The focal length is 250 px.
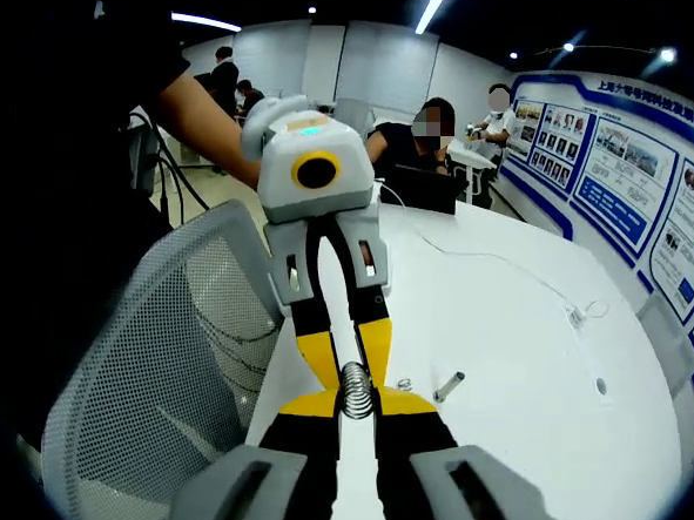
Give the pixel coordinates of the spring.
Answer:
(355, 393)

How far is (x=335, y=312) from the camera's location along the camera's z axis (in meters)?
0.34

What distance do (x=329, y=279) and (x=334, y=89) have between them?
4525mm

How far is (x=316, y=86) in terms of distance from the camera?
366.5 cm

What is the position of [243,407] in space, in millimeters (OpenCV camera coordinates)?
(-140, 193, 264)

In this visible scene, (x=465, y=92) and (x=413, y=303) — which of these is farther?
(x=465, y=92)

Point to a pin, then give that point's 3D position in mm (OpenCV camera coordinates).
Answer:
(449, 387), at (111, 140, 227)

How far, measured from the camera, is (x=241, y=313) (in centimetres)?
29.5

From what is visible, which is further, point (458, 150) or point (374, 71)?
point (374, 71)

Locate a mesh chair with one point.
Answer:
(156, 348)

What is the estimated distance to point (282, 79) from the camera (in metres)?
3.50

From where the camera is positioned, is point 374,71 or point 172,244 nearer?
point 172,244

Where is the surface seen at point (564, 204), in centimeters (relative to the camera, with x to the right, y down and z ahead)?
(249.8, -69.2, 198.1)

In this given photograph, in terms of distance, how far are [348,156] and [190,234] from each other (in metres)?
0.19

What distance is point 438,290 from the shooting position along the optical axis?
40.7 centimetres

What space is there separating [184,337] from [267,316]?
137 mm

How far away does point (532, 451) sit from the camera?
172 mm

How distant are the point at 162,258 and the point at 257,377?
20.1 cm

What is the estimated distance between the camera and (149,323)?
6.95 inches

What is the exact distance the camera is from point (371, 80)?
353.4cm
